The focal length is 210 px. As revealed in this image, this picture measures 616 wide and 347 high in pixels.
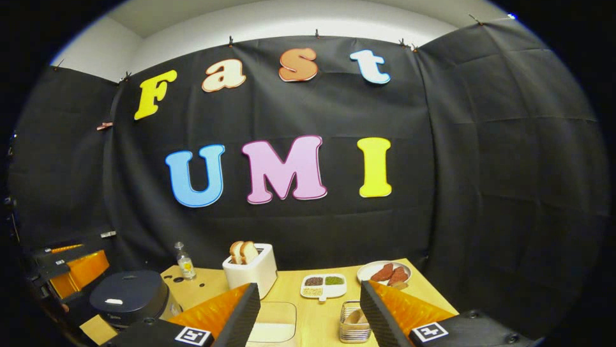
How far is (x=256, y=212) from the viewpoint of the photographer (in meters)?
0.89

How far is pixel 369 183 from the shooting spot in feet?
3.10

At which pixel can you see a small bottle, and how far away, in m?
(184, 261), 0.664 m

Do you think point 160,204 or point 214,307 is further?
point 160,204

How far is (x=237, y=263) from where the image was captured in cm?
57.6

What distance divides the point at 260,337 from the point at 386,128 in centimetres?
110.6

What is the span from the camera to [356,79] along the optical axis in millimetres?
995

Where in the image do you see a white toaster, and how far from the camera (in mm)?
(251, 268), 546 mm

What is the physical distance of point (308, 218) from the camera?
899 millimetres

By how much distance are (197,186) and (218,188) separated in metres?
0.11

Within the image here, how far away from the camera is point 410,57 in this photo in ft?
3.52

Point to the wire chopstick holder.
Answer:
[353, 326]

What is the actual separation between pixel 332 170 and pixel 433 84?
37.46 inches

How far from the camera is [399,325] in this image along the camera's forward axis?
0.212 feet

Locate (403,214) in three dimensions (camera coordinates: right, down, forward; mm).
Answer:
(490, 227, 949)

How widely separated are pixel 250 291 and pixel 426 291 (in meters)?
0.66

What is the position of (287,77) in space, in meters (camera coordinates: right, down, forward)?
(-0.103, -0.565, 0.947)

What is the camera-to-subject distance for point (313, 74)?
967 mm

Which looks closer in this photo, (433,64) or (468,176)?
(468,176)

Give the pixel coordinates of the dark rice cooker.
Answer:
[131,294]

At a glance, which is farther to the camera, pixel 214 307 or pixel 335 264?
pixel 335 264
